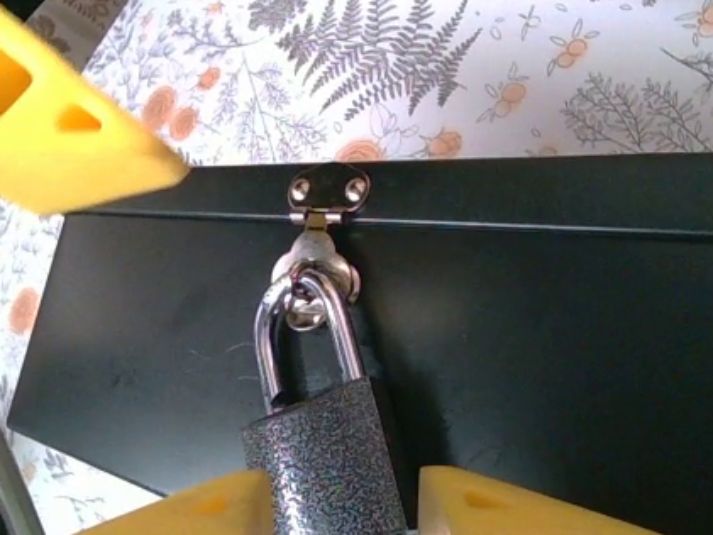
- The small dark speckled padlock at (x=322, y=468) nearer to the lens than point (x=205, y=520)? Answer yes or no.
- No
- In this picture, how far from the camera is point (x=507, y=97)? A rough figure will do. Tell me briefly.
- The range from the camera to point (x=507, y=97) is 34 cm.
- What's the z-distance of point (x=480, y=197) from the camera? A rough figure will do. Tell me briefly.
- The depth of point (x=480, y=197) is 13 cm.
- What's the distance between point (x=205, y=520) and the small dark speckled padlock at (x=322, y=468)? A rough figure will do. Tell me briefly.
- The estimated distance from the small dark speckled padlock at (x=322, y=468) to point (x=205, y=520) is 5 cm.
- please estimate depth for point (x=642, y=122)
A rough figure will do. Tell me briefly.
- In camera coordinates, point (x=642, y=122) has a depth of 30 cm.
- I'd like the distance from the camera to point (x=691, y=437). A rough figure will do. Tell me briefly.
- Along the camera's viewing axis, point (x=691, y=437) is 10 cm out.
